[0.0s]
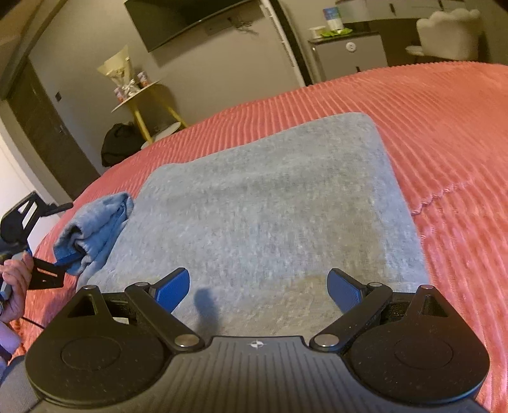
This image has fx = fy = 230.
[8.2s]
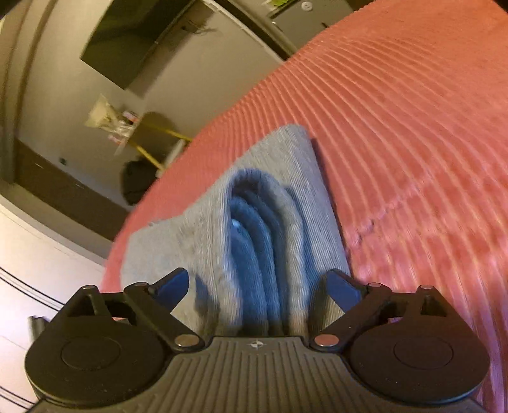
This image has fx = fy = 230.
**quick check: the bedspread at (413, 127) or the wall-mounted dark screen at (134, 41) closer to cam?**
The bedspread

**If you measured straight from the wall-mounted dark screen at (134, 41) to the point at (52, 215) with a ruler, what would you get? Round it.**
251 centimetres

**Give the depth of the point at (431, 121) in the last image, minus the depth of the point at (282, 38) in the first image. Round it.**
-102 centimetres

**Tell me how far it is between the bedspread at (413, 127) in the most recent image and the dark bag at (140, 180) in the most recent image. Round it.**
206 centimetres

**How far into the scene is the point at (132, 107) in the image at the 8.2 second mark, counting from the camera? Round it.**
172 centimetres

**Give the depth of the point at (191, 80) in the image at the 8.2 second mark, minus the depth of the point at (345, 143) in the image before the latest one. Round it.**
139 centimetres

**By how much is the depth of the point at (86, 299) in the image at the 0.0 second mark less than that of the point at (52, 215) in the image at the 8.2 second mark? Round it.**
229 centimetres

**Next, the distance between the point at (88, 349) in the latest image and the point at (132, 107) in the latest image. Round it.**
218 centimetres

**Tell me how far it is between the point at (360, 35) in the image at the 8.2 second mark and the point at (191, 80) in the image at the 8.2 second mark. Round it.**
166 centimetres

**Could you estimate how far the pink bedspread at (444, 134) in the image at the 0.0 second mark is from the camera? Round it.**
21 centimetres

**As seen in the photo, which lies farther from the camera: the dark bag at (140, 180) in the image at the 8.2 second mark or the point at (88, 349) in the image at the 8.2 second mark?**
The dark bag at (140, 180) in the image at the 8.2 second mark

